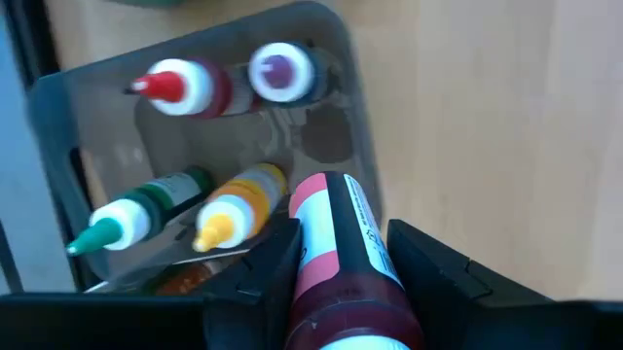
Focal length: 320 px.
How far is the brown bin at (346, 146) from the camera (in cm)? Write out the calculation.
Actual span ~ 27.3 cm
Opposite edges: (48, 167), (362, 106)
Span in pixels = sqrt((362 - 48)**2 + (167 - 106)**2) = 320 px
Depth = focal length * actual span / span in pixels = 320 * 27.3 / 320 = 27.3 cm
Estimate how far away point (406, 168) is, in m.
0.251
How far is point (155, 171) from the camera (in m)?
0.274
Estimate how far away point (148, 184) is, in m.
0.210
